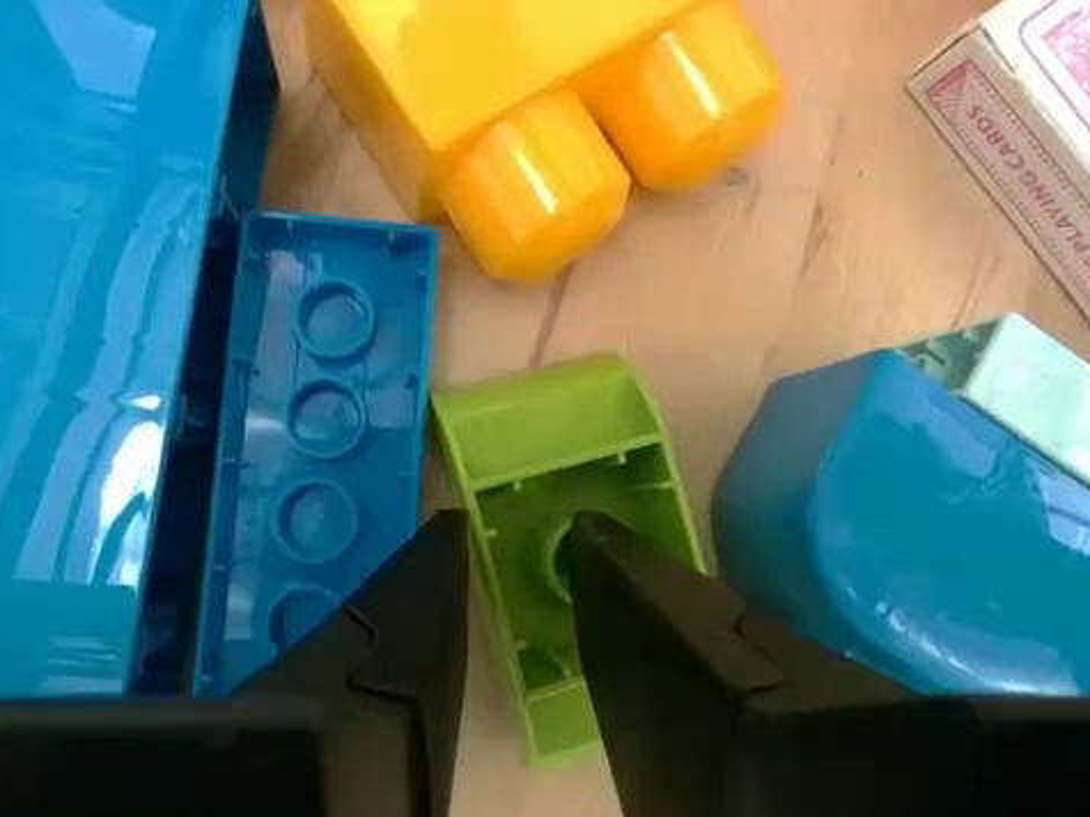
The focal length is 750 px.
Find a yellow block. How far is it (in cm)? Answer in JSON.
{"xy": [489, 90], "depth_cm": 10.6}
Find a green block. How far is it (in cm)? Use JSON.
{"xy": [999, 363], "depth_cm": 10.8}
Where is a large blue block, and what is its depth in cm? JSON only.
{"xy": [914, 538], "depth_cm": 10.4}
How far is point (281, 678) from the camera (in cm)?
6.1
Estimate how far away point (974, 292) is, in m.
0.144
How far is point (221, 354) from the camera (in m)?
0.113
